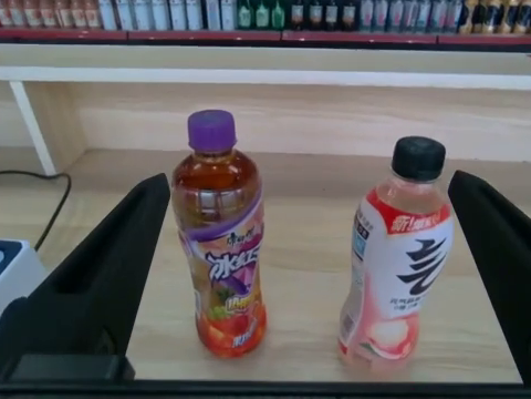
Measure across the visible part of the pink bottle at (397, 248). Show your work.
Actual span ≈ 6.2 cm
Opposite edges: (352, 242), (446, 255)
Span in the image = √((446 − 352)² + (255 − 242)²) = 95 px
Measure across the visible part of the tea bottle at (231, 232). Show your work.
Actual span ≈ 5.7 cm
Opposite edges: (179, 236), (262, 231)
Span in the image = √((262 − 179)² + (236 − 231)²) = 83 px
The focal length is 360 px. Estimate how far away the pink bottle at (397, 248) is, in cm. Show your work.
Depth = focal length × actual span / span in the image = 360 × 6.2 / 95 = 23.5 cm
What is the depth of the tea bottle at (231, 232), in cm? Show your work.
Depth = focal length × actual span / span in the image = 360 × 5.7 / 83 = 24.7 cm
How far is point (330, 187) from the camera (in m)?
0.57
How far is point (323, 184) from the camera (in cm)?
58.3
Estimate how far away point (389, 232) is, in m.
0.23
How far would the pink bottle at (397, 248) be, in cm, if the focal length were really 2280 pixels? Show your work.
Depth = focal length × actual span / span in the image = 2280 × 6.2 / 95 = 148.8 cm
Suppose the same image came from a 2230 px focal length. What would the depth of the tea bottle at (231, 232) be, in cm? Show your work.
Depth = focal length × actual span / span in the image = 2230 × 5.7 / 83 = 153.1 cm
